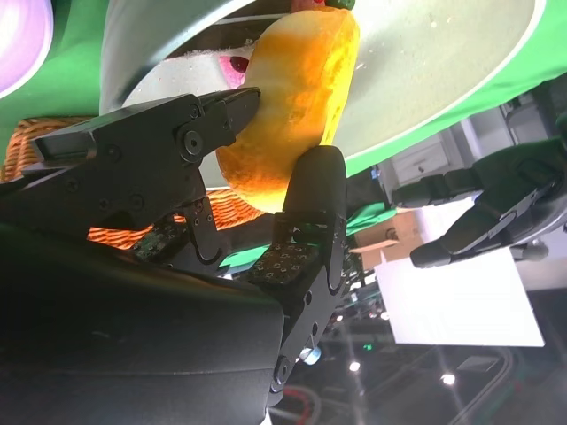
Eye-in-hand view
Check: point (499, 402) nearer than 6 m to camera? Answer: Yes.
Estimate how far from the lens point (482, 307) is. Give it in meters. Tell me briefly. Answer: Approximately 2.25 m.
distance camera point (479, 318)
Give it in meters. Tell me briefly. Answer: Looks like 2.27 m.
